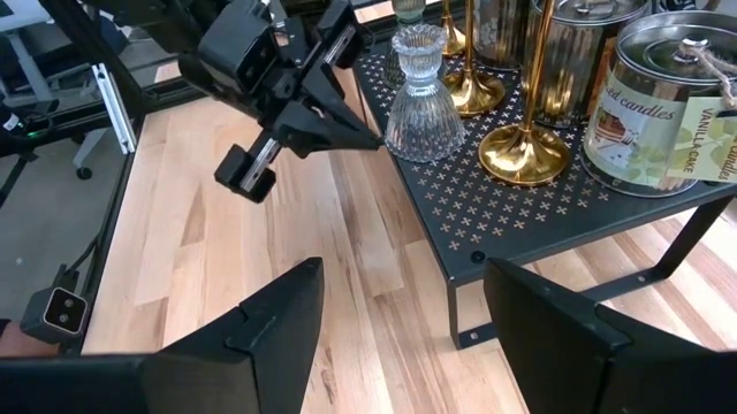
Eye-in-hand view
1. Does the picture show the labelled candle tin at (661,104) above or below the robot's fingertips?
above
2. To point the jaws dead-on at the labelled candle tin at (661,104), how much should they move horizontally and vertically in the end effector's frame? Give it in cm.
right 14.8, then up 3.8
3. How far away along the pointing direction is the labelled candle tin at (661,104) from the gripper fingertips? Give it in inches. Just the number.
4.6
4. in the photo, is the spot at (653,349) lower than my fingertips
yes
